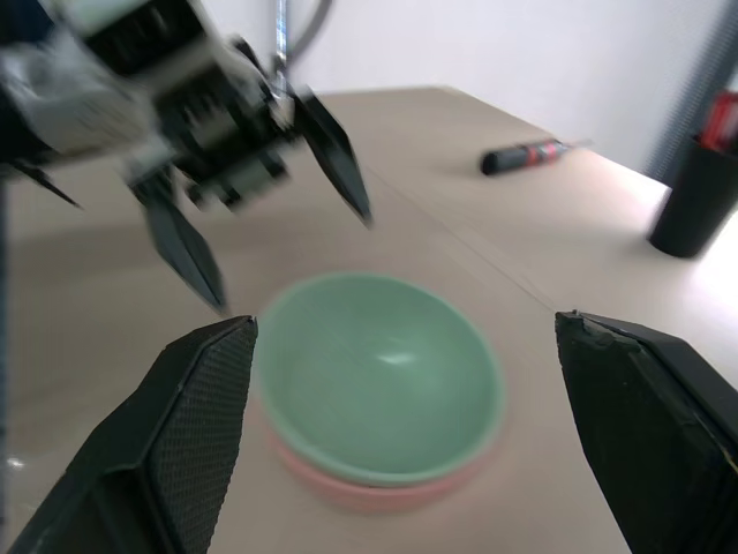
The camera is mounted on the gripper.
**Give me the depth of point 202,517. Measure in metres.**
0.070 m

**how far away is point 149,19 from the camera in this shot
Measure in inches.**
6.8 in

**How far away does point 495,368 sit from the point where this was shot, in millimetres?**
253 mm

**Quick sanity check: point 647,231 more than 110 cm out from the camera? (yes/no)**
no

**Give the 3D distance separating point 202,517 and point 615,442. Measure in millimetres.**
69 mm

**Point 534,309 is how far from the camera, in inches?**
15.0 in

